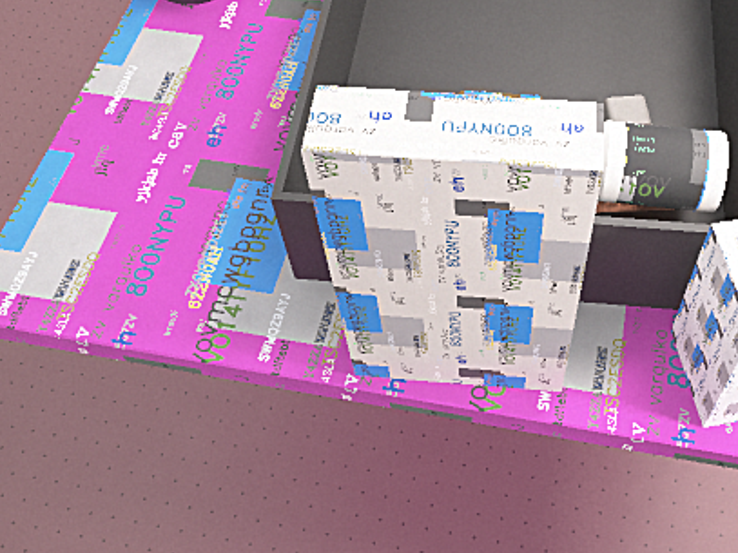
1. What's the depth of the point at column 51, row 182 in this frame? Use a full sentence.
The point at column 51, row 182 sits 94.0 cm from the camera.
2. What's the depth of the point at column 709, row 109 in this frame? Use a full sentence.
The point at column 709, row 109 sits 91.2 cm from the camera.
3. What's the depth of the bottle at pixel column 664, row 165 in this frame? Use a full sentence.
The bottle at pixel column 664, row 165 sits 72.7 cm from the camera.
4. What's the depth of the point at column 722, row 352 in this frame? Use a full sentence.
The point at column 722, row 352 sits 66.4 cm from the camera.
